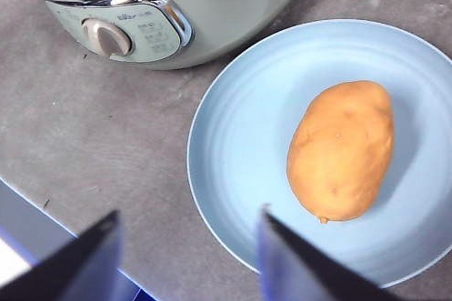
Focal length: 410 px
the potato max extent (centimeters)	9.3
sensor-to-potato distance (centimeters)	24.4
